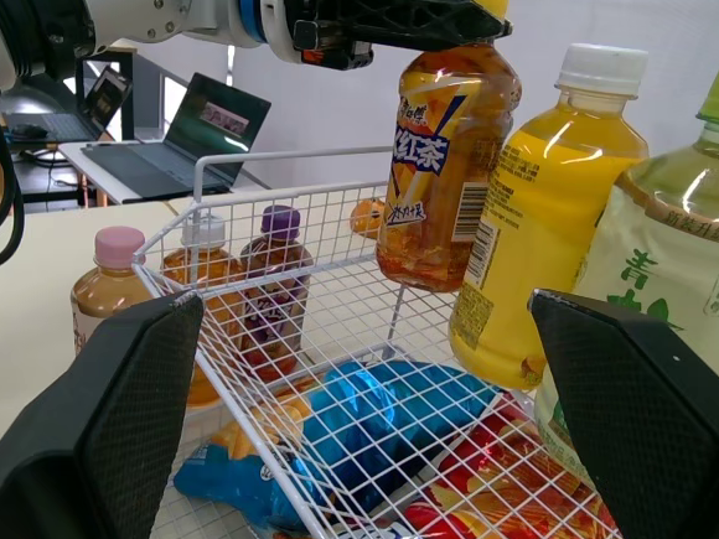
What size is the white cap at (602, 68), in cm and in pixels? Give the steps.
Real size ≈ 3.1 cm
Edge pixels: (563, 64), (642, 74)
Size in the image = √((642 - 563)² + (74 - 64)²) = 80 px
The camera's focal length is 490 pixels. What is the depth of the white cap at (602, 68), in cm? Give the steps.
Distance from the camera = focal length · real size / size in the image = 490 · 3.1 / 80 = 19.0 cm
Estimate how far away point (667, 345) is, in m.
0.070
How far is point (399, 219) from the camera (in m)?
0.267
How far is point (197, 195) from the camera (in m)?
0.252
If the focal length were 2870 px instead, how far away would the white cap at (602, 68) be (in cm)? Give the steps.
Distance from the camera = focal length · real size / size in the image = 2870 · 3.1 / 80 = 111.2 cm
